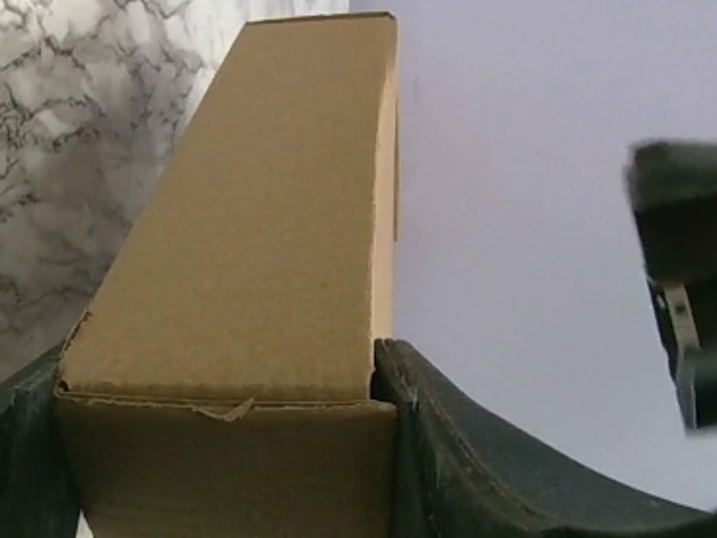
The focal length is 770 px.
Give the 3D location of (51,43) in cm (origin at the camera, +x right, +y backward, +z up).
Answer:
(-8.4, -19.9, 6.1)

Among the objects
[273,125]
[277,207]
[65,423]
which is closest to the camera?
[65,423]

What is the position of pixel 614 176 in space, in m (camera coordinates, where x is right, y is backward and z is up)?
(0.240, -0.752, 0.088)

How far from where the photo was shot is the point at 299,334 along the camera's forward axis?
0.382 ft

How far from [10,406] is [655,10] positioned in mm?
782

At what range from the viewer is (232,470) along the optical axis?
0.112m

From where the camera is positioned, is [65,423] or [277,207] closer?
[65,423]

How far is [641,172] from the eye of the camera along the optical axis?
347 mm

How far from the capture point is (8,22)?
178 millimetres

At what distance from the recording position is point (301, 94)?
0.189 meters

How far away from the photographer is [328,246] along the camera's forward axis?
0.444ft

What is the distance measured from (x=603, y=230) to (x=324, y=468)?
2.241 feet

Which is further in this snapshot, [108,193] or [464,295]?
[464,295]

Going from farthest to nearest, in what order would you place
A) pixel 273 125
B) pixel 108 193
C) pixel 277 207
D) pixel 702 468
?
1. pixel 702 468
2. pixel 108 193
3. pixel 273 125
4. pixel 277 207

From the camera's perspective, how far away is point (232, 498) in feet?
0.379

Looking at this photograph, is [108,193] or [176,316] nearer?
[176,316]

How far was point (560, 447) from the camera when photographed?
2.437 feet

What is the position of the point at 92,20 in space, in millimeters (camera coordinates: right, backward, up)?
(-80, -221, 75)

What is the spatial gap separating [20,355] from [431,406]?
0.466 feet

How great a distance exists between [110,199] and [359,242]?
0.461 feet

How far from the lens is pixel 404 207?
767 millimetres

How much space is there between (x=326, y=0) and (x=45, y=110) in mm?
451

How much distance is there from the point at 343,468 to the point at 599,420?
26.64 inches
